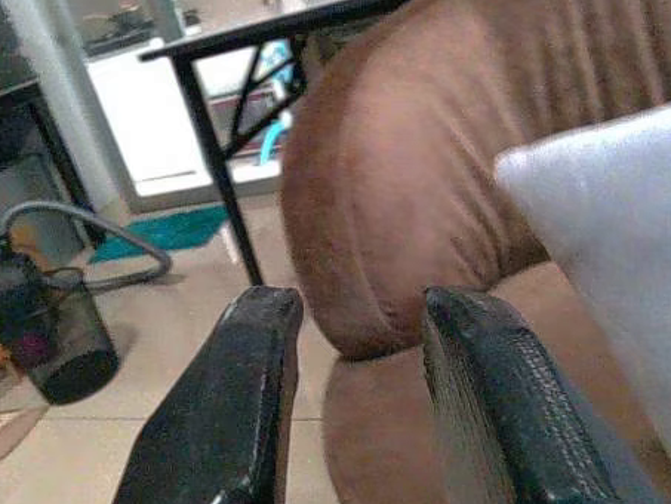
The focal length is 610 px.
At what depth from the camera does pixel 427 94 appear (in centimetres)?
67.0

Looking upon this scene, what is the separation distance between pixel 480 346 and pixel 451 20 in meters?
0.707

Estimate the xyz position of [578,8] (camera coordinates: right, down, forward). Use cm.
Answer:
(27.9, -28.0, 69.7)

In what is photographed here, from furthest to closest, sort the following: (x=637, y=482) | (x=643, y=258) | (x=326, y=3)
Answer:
(x=326, y=3), (x=643, y=258), (x=637, y=482)

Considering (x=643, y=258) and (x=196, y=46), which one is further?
(x=196, y=46)

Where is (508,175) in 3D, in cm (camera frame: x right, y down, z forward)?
(9.5, -4.1, 33.3)

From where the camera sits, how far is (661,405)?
0.289 m

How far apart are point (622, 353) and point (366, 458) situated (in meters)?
0.295

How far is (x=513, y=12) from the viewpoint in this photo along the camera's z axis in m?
0.711

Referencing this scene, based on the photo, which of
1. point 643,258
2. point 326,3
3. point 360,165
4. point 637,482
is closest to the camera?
point 637,482

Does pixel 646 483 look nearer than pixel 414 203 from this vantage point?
Yes

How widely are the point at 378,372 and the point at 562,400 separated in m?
0.570

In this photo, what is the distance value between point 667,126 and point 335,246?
35.7 centimetres

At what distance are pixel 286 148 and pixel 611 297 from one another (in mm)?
414

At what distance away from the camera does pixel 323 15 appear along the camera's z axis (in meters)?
0.930

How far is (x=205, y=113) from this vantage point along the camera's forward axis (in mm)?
1099

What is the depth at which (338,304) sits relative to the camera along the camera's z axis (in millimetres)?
615

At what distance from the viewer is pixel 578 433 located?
0.061 m

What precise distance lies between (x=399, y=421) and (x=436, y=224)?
0.701 ft

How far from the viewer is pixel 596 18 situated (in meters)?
0.692

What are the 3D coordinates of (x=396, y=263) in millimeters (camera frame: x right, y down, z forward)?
(62, 12, 612)

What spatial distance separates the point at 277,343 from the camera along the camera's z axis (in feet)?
0.249

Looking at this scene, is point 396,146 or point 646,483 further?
point 396,146
